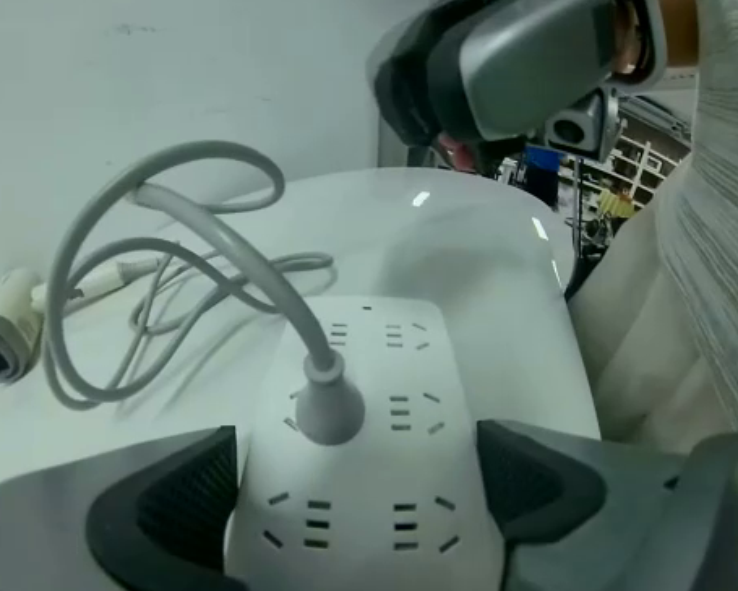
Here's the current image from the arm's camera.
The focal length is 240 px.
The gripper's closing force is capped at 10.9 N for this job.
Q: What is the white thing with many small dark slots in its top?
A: It is a power strip with several sockets.
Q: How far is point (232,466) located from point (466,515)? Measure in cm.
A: About 8.6 cm apart.
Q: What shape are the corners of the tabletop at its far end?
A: The far corners of the tabletop are rounded.
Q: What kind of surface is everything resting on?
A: A glossy white tabletop
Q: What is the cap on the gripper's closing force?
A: 10.9 N
